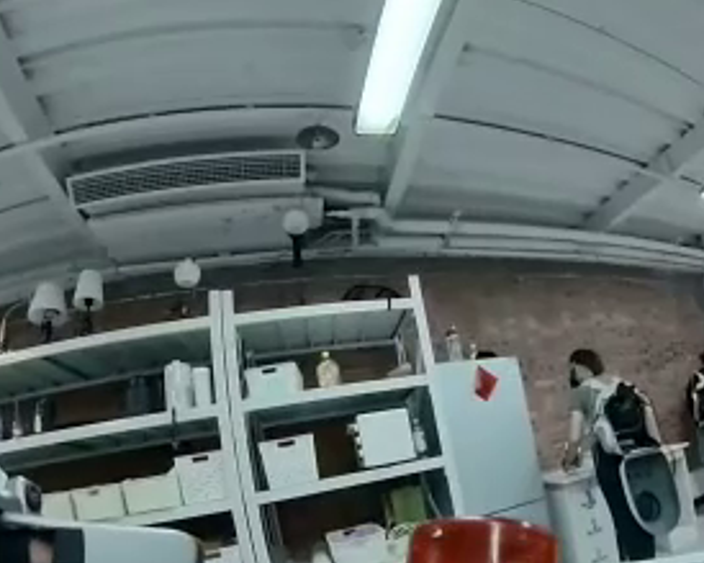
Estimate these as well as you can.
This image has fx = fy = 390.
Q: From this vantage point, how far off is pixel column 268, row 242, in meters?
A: approximately 2.72 m
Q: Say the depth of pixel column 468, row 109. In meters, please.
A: approximately 2.25 m
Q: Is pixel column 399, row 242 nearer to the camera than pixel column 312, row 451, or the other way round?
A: pixel column 312, row 451
